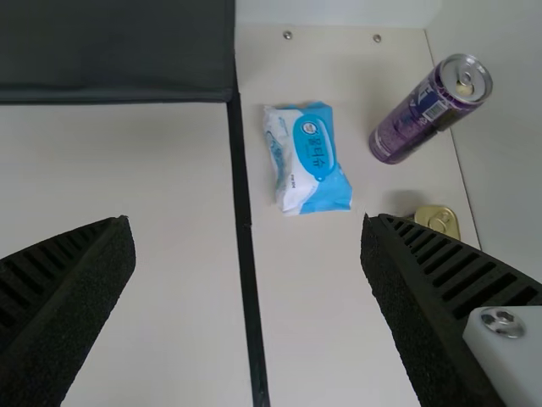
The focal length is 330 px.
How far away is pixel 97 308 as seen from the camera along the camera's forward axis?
9.0 cm

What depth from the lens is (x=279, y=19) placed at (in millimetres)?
480

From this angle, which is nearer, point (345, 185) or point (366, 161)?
point (345, 185)

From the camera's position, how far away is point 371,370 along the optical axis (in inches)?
14.80

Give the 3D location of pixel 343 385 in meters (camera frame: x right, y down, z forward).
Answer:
(0.080, 0.202, 0.367)

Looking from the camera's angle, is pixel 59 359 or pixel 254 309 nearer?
pixel 59 359

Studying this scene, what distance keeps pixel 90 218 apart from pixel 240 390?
0.820 feet

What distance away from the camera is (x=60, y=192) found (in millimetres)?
373

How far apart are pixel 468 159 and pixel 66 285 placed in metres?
0.504

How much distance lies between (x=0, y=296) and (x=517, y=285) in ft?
0.375

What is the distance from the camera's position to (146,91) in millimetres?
406

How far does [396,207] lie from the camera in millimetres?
434

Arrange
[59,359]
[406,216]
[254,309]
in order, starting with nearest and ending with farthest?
[59,359] < [254,309] < [406,216]

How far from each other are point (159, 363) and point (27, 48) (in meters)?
0.342

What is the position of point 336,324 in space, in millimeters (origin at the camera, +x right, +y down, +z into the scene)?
(75, 140, 383)

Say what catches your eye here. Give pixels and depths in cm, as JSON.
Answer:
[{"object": "gold tin", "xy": [437, 220], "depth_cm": 38.6}]

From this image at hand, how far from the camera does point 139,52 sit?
345mm

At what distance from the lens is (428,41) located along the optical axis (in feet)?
1.712
